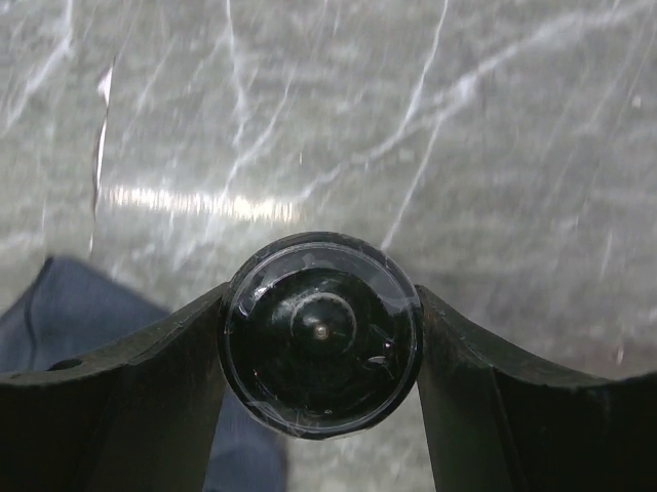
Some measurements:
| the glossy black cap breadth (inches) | 2.4 |
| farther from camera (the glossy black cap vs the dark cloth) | dark cloth |
